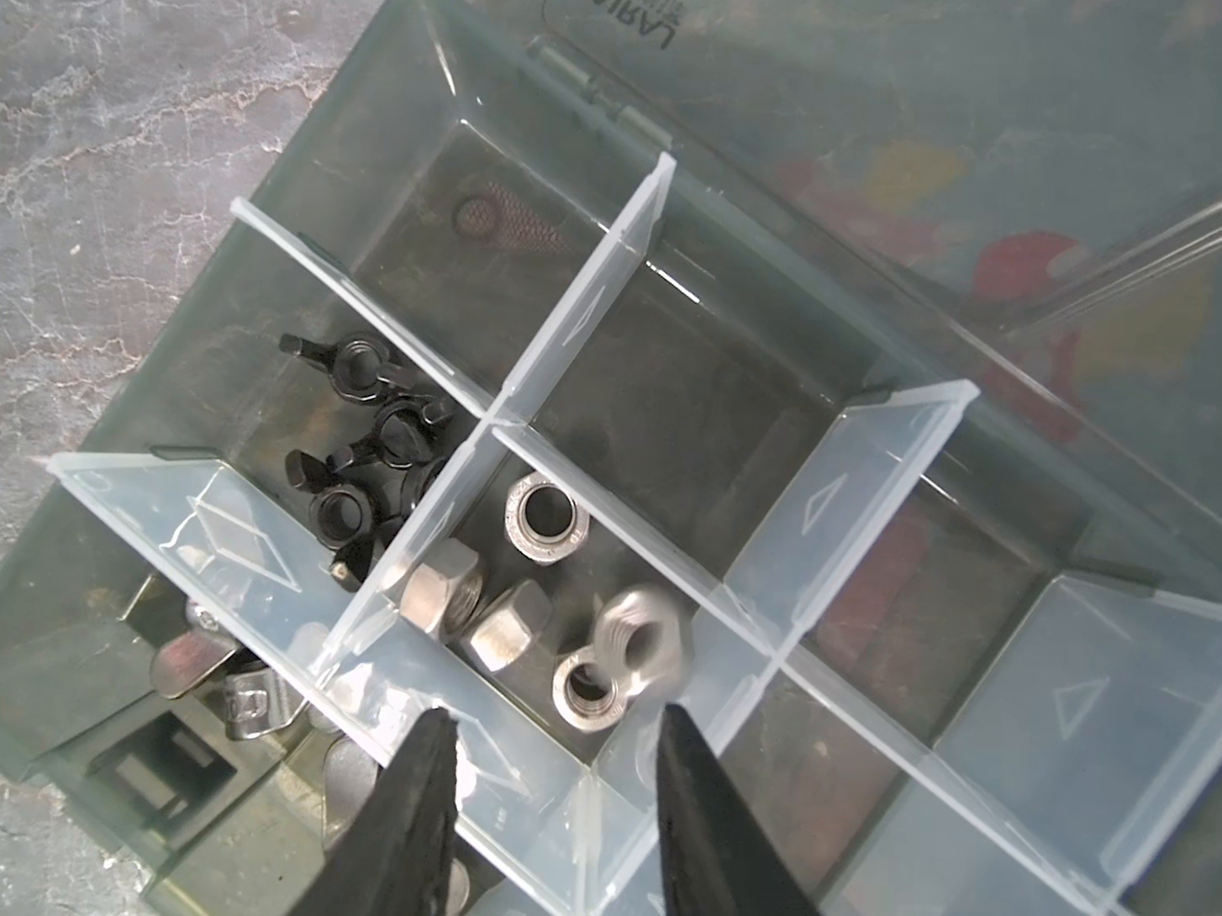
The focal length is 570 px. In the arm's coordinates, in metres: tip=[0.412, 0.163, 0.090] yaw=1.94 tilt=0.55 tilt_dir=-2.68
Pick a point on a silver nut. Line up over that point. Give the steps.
Silver nut: pixel (545, 519)
Where the gripper would land: (574, 641)
Offset right in the picture ≈ -0.009 m
Offset up in the picture ≈ 0.033 m
Picture right, in the arm's axes = (cos(yaw), sin(yaw)) = (cos(1.94), sin(1.94)) = (-0.361, 0.933)
Picture up, in the arm's axes = (-sin(yaw), cos(yaw)) = (-0.933, -0.361)
Move = offset right × picture right + offset up × picture up = -0.009 × (-0.361, 0.933) + 0.033 × (-0.933, -0.361) = (-0.028, -0.020) m
Target = tip + move = (0.412, 0.163) + (-0.028, -0.020) = (0.384, 0.143) m
Length of the move = √((-0.028)² + (-0.020)²) = 0.034 m
Lined up before moving (within 0.02 m)? 0.034 ≥ 0.02, so no
